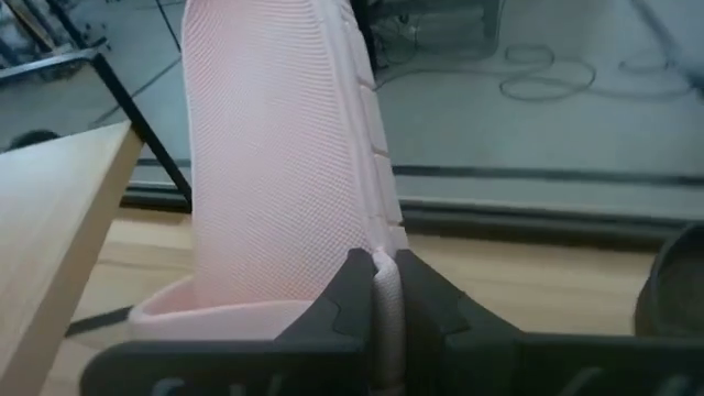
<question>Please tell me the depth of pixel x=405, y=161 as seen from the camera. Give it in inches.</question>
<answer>67 in</answer>
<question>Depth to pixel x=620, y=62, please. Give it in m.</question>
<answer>1.98 m</answer>
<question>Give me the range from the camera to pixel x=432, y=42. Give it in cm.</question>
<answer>259 cm</answer>
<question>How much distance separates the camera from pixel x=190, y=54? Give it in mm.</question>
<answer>140 mm</answer>
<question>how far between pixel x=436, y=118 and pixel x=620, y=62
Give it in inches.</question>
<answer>44 in</answer>
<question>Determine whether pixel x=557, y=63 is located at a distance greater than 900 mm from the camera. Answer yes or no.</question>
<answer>Yes</answer>
